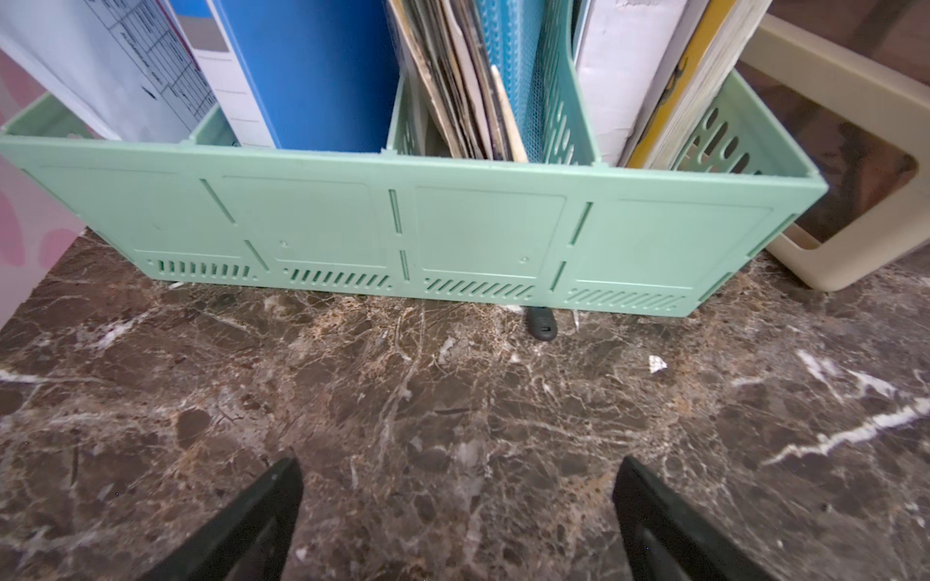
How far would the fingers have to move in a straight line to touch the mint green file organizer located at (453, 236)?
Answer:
9.2 cm.
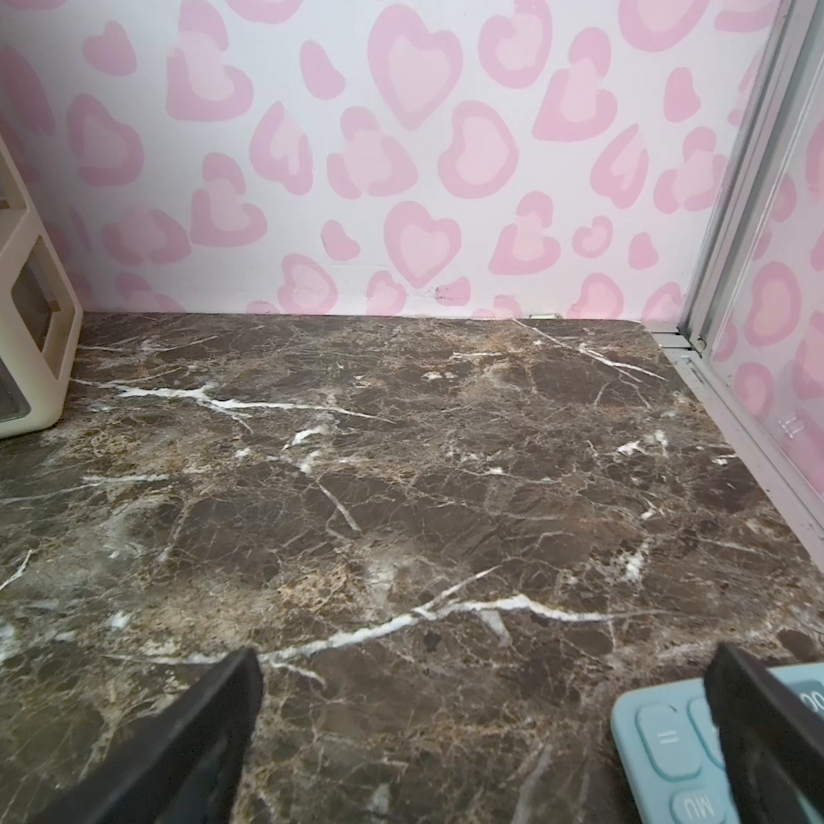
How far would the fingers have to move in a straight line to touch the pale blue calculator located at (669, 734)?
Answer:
12.3 cm.
